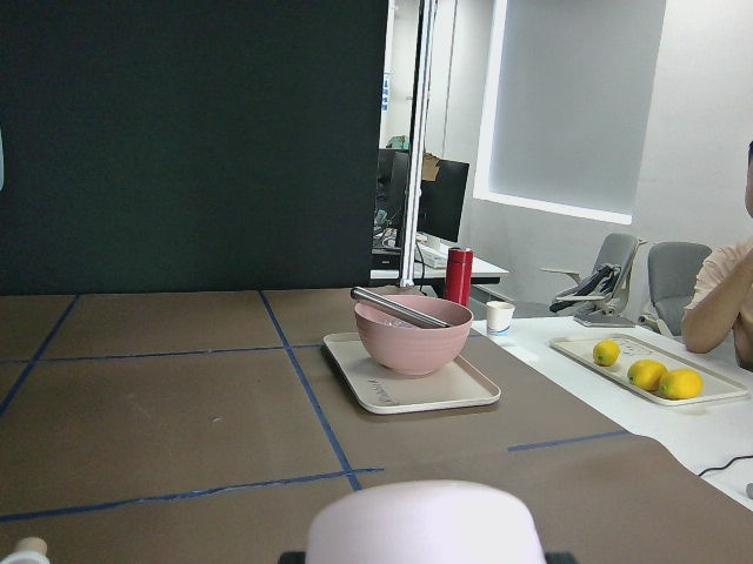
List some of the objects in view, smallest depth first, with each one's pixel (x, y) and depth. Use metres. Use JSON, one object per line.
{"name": "beige tray", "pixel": [379, 389], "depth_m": 0.819}
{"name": "pink bowl", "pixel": [405, 349], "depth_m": 0.821}
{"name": "yellow lemon", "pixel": [679, 383], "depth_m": 1.075}
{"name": "yellow lemon", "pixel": [644, 374], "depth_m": 1.121}
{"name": "beige tray", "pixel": [718, 385], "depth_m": 1.175}
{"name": "yellow lemon", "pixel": [606, 353], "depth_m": 1.242}
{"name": "red thermos bottle", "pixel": [459, 261], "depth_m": 1.362}
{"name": "white paper cup", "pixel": [499, 315], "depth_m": 1.380}

